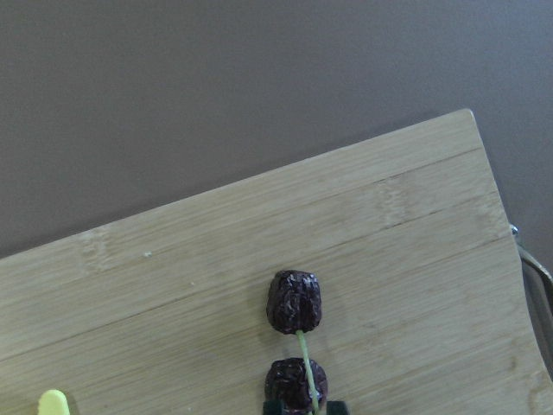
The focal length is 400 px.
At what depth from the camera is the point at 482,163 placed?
0.21 meters

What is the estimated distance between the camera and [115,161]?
19.8 centimetres

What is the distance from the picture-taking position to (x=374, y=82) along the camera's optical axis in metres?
0.21

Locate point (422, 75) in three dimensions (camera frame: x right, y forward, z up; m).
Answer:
(0.078, 0.214, 0.071)

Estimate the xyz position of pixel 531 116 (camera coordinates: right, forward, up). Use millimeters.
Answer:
(139, 219, 51)

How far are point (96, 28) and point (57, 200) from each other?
0.285 ft

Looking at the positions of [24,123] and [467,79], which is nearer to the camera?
[24,123]

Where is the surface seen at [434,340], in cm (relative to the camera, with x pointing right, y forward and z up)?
(7.9, 20.2, -6.5)

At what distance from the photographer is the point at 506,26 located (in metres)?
0.22

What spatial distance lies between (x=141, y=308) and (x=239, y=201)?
0.222 ft

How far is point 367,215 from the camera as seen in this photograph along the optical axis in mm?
200

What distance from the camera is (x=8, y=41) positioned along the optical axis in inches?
7.69

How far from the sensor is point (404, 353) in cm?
20.0

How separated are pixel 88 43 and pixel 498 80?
21.5 cm

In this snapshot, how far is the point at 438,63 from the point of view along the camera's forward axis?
21.5 cm

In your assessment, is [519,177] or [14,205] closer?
[14,205]

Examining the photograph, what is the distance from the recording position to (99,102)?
19.9 centimetres

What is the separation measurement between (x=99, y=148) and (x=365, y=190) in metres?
0.13

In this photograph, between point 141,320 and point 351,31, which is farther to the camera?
point 351,31

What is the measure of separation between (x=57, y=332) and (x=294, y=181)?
0.428 feet

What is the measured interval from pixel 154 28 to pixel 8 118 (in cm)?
8.4
